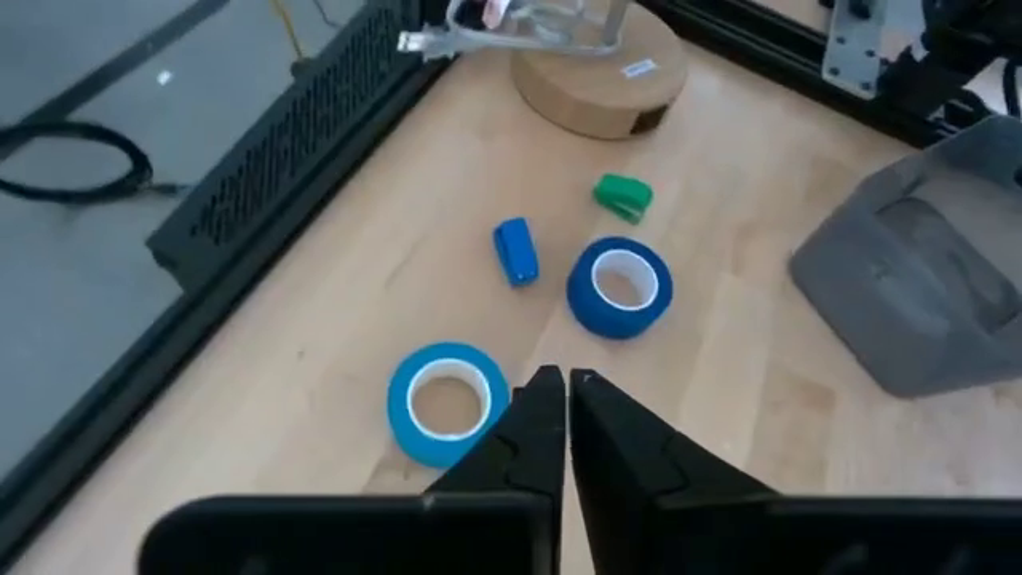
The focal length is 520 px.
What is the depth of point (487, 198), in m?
0.356
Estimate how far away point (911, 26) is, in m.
0.520
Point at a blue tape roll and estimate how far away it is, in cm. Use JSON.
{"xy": [444, 360], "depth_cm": 27.0}
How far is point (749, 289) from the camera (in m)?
0.360
